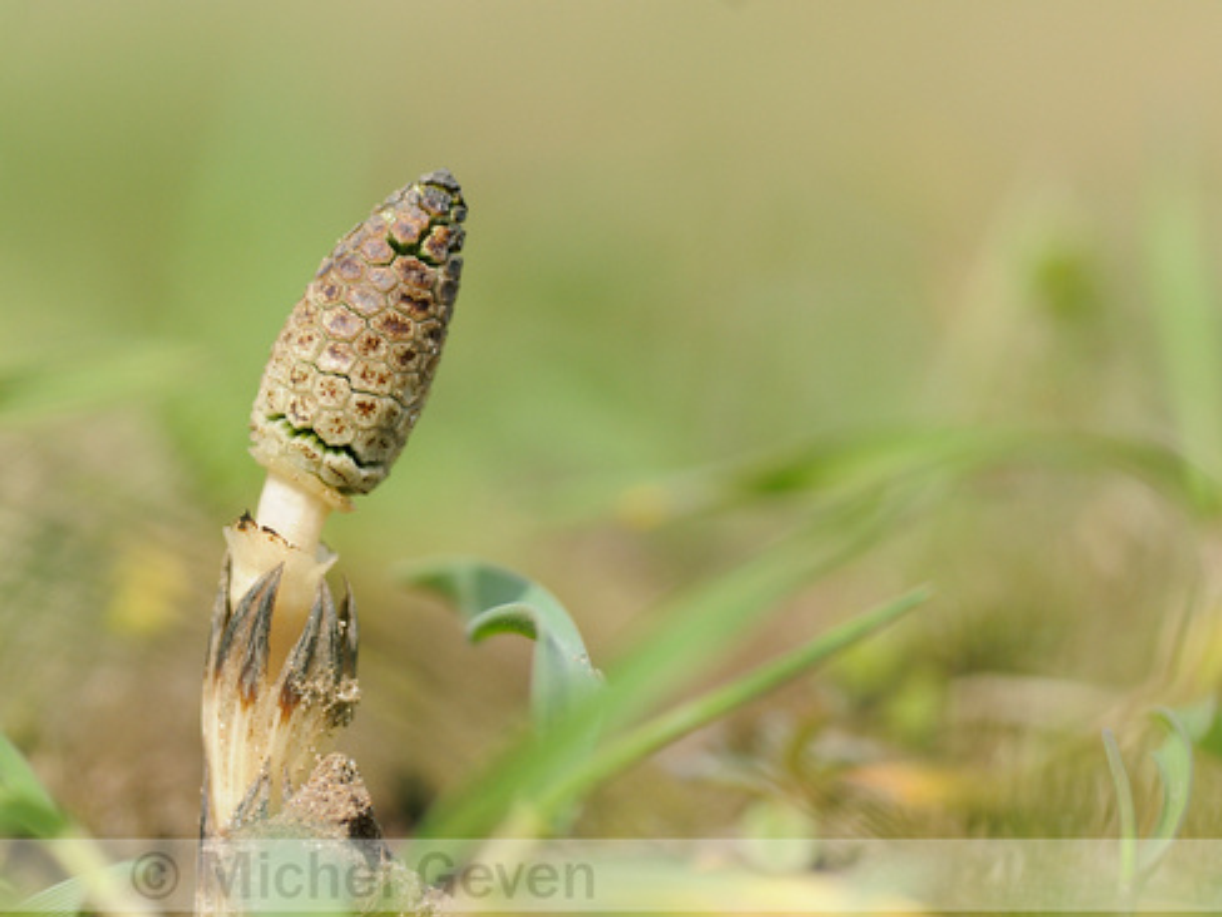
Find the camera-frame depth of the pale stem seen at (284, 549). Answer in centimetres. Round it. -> 17 centimetres or so.
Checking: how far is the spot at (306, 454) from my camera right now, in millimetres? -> It's roughly 165 millimetres from the lens.
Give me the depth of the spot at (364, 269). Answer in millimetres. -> Somewhere near 162 millimetres.
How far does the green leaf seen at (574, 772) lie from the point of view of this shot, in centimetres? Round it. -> I'd say 17 centimetres.
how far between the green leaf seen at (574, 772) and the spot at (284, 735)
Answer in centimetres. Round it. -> My estimate is 2 centimetres.
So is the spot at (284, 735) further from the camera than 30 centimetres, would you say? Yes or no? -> No
